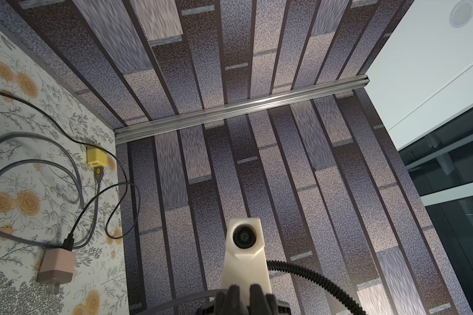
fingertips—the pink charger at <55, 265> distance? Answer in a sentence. Measured from the fingertips, the pink charger at <55, 265> is 37.8 cm away.
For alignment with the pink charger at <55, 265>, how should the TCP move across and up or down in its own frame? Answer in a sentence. The alignment correction needed for the pink charger at <55, 265> in the gripper's own frame is 28.7 cm left and 17.8 cm down.
